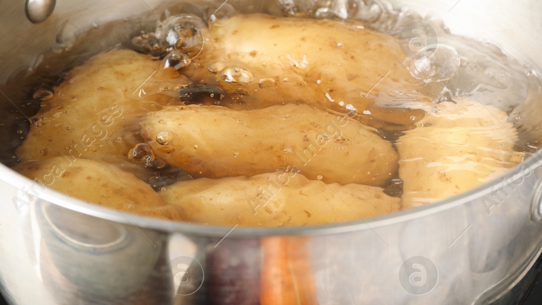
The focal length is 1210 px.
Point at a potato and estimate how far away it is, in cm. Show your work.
Location: (270, 143)
Opposite edges: (142, 132), (397, 156)
Size in pixels = sqrt((397 - 142)^2 + (156 - 132)^2) = 256 px
True size ≈ 10.3 cm
Depth = focal length * true size / size in pixels = 1210 * 10.3 / 256 = 48.7 cm
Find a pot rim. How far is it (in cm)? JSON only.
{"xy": [223, 230], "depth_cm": 34.7}
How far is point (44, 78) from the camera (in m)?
0.540
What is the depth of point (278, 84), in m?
0.541
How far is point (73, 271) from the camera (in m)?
0.375
